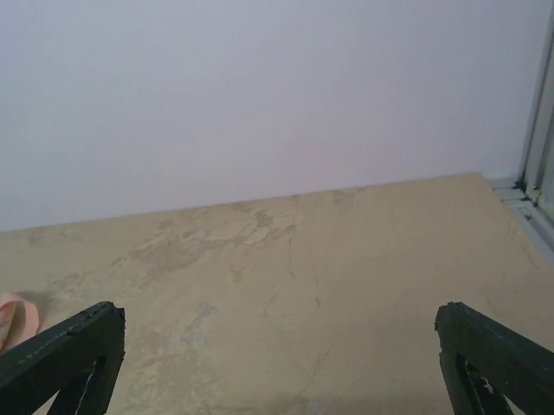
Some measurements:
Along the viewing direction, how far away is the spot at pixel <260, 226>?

The camera is 51.3 centimeters from the spot at pixel <260, 226>.

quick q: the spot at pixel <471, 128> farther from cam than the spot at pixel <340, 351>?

yes

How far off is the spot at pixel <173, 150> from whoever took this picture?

About 54.3 centimeters from the camera.

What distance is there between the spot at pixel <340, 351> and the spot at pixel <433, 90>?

About 35.0 centimeters.

